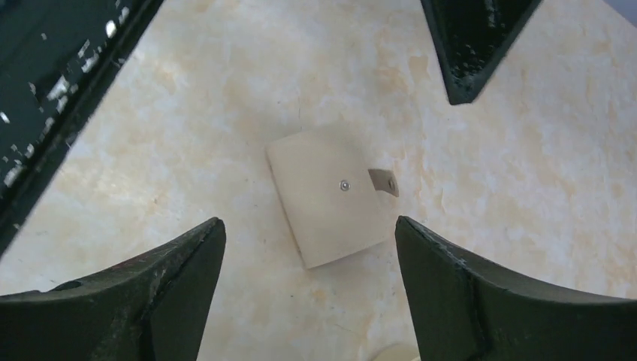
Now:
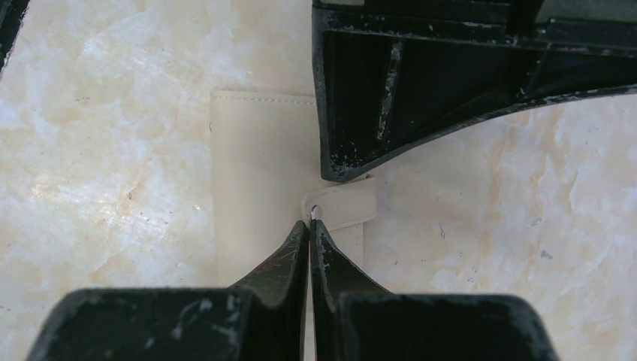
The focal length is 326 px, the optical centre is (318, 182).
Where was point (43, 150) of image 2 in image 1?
[102, 171]
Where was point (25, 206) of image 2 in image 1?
[83, 207]
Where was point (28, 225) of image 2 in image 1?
[83, 220]
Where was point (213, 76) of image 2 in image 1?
[212, 129]
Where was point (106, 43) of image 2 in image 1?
[149, 110]
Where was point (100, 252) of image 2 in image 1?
[130, 240]
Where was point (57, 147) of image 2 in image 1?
[111, 169]
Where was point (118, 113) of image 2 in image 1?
[152, 149]
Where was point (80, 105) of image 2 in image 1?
[129, 144]
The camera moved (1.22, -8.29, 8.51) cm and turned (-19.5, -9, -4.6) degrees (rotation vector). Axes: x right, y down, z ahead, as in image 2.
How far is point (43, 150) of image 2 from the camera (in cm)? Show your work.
In image 1: (102, 171)
Lens distortion: small
With the camera's turn undone = (102, 171) rotated by (19.5, 9, 4.6) degrees = (162, 44)
Shift in x = 162 − 43 = 119 px
Pixels from centre = 162 − 318 = -156 px
Depth = (focal length × move right − pixels from centre × move ahead) ÷ shift = (326 × 1.22 − (-156) × 8.51) ÷ 119 = (397.72 − (-1327.56)) ÷ 119 = 1725.28 ÷ 119 = 14.5 cm
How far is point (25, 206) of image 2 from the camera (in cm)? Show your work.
In image 1: (83, 207)
Lens distortion: small
With the camera's turn undone = (83, 207) rotated by (19.5, 9, 4.6) degrees = (149, 80)
Shift in y = 80 − 206 = -126 px
Pixels from centre = 80 − 182 = -102 px
Depth = (focal length × move down − pixels from centre × move ahead) ÷ shift = (326 × (-8.29) − (-102) × 8.51) ÷ (-126) = (-2702.54 − (-868.02)) ÷ (-126) = -1834.52 ÷ (-126) = 14.6 cm
